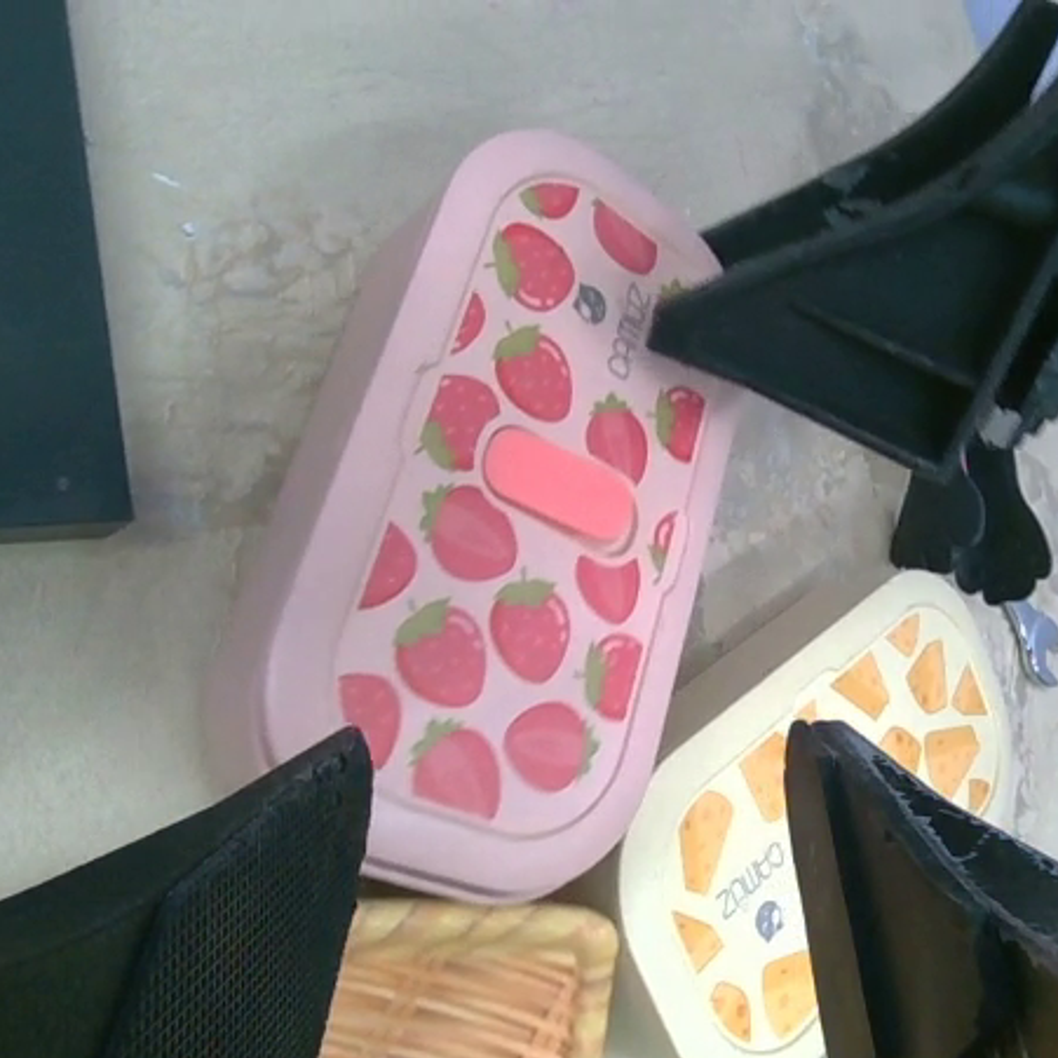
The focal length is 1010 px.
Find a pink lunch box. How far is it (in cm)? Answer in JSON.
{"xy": [470, 580], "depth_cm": 22.8}
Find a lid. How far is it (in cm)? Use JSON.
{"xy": [892, 669], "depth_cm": 33.1}
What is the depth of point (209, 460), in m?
0.246
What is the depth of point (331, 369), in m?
0.244
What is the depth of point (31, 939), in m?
0.073
